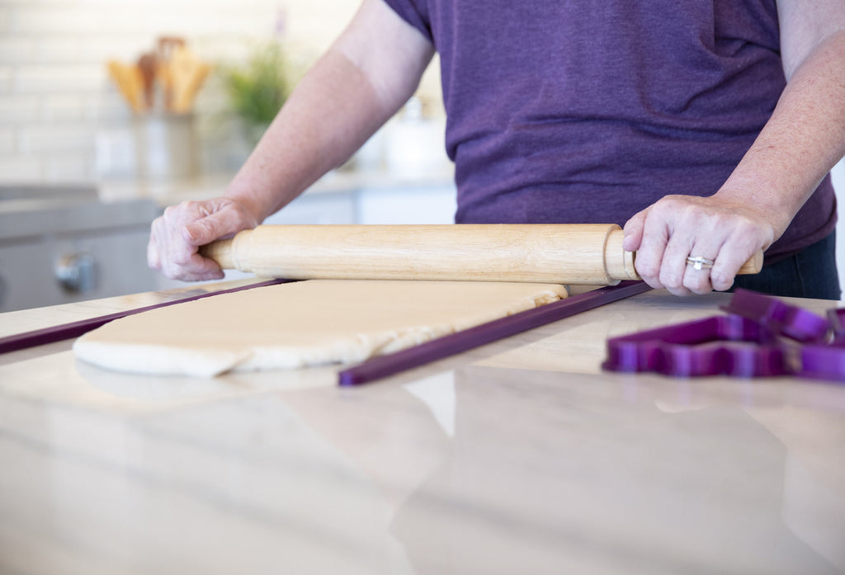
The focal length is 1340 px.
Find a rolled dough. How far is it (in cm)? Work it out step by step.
Position in the image: (300, 323)
Endpoints: (73, 351), (564, 293)
Span in the image = √((564 - 73)² + (351 - 293)²) = 494 px
True span ≈ 32.9 cm
Depth = focal length · true span / span in the image = 1340 · 32.9 / 494 = 89.2 cm
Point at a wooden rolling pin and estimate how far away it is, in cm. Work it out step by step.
Position in the image: (436, 253)
Endpoints: (200, 249), (762, 257)
Span in the image = √((762 - 200)² + (257 - 249)²) = 562 px
True span ≈ 44.3 cm
Depth = focal length · true span / span in the image = 1340 · 44.3 / 562 = 105.6 cm
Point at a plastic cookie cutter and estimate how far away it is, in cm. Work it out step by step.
Position in the image: (701, 349)
Endpoints: (608, 351), (787, 349)
Span in the image = √((787 - 608)² + (351 - 349)²) = 179 px
True span ≈ 10.7 cm
Depth = focal length · true span / span in the image = 1340 · 10.7 / 179 = 80.1 cm
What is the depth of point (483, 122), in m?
1.282
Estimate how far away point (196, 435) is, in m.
0.722
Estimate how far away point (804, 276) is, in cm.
124.7
